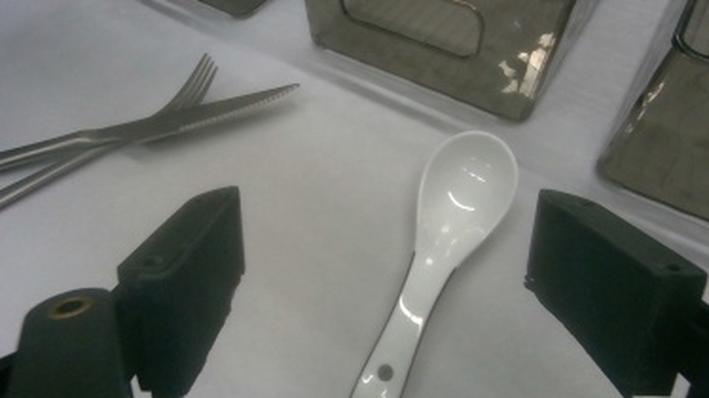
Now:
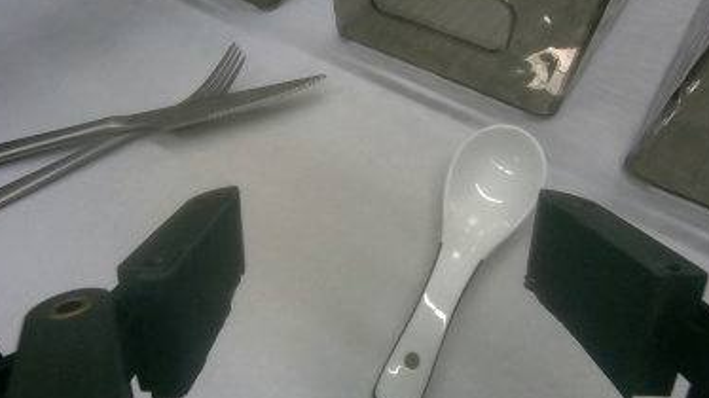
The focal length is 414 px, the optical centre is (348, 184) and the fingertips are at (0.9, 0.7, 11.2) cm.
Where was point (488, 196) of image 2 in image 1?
[460, 203]
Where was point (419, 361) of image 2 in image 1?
[393, 373]
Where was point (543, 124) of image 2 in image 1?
[515, 128]
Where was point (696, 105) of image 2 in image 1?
[663, 108]
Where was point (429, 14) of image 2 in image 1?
[401, 21]
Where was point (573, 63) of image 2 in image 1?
[543, 68]
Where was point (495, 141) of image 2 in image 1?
[467, 147]
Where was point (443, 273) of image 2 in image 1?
[417, 281]
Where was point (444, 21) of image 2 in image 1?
[416, 29]
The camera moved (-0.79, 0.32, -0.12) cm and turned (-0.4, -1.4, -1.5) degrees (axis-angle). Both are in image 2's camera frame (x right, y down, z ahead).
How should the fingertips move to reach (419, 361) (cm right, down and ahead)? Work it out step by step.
In image 1: (393, 373)
Lens distortion: small
Without the rotation = (393, 373) rotated by (0.4, 1.4, 1.5) degrees = (398, 371)
Parallax in x = 398 - 419 = -21 px
Pixels from centre = 398 - 348 = 50 px
Depth = (focal length · move right - pixels from centre · move ahead) / parallax = (414 · (-0.79) - 50 · (-0.12)) / (-21) = (-327.06 - (-6)) / (-21) = -321.06 / (-21) = 15.3 cm
Right of the camera = (x - centre x) · depth / focal length = (419 - 348) · 15.3 / 414 = 2.6 cm
Down from the camera = (y - centre y) · depth / focal length = (361 - 184) · 15.3 / 414 = 6.5 cm
Offset = (right, down, depth) - fingertips = (2.6, 6.5, 15.3) - (0.9, 0.7, 11.2) = (1.7, 5.8, 4.1) cm
Would closing now pinch that exact spot? no
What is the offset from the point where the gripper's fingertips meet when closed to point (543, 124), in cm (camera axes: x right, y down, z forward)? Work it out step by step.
In image 1: (515, 128)
Lens distortion: small
Without the rotation = (515, 128) rotated by (0.4, 1.4, 1.5) degrees = (529, 129)
Parallax in x = 529 - 543 = -14 px
Pixels from centre = 529 - 348 = 181 px
Depth = (focal length · move right - pixels from centre · move ahead) / parallax = (414 · (-0.79) - 181 · (-0.12)) / (-14) = (-327.06 - (-21.72)) / (-14) = -305.34 / (-14) = 21.8 cm
Right of the camera = (x - centre x) · depth / focal length = (543 - 348) · 21.8 / 414 = 10.3 cm
Down from the camera = (y - centre y) · depth / focal length = (124 - 184) · 21.8 / 414 = -3.2 cm
Offset = (right, down, depth) - fingertips = (10.3, -3.2, 21.8) - (0.9, 0.7, 11.2) = (9.4, -3.9, 10.6) cm
Would closing now pinch that exact spot? no
